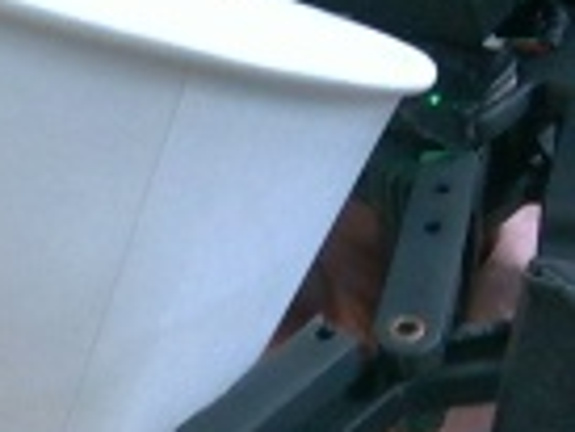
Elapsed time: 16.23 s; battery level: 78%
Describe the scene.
A white cup with a rolled rim fills the left side of a close-up view. To its right are dark mechanical bars with holes and a metal-ringed pivot, along with a small green light. The background is dark and blurry, with some pinkish-brown patches.
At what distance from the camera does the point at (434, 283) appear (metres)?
About 0.152 meters
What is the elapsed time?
The elapsed time is 16.23 s.
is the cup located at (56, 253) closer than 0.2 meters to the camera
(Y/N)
Y
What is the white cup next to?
The white cup is next to a dark jointed mechanical linkage.
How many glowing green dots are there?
Just one.
